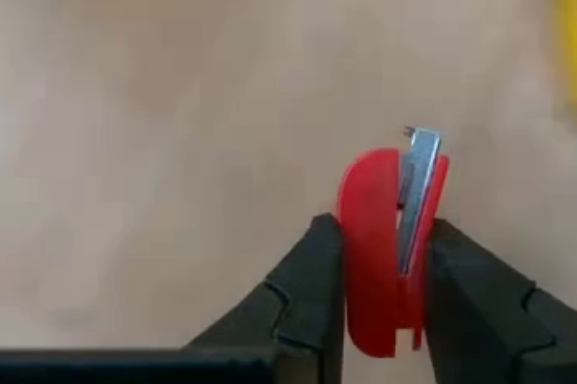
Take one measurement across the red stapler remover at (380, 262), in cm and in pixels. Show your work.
Physical size ≈ 3.9 cm
Opposite edges: (367, 354), (397, 149)
Size in the image = √((397 − 367)² + (354 − 149)²) = 207 px
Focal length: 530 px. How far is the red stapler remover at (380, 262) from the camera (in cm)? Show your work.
Depth = focal length × physical size ÷ size in the image = 530 × 3.9 ÷ 207 = 10.0 cm
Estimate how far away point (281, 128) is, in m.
0.137
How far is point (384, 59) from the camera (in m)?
0.137
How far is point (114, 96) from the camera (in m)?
0.143
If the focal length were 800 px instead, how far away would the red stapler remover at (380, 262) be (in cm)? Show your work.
Depth = focal length × physical size ÷ size in the image = 800 × 3.9 ÷ 207 = 15.1 cm
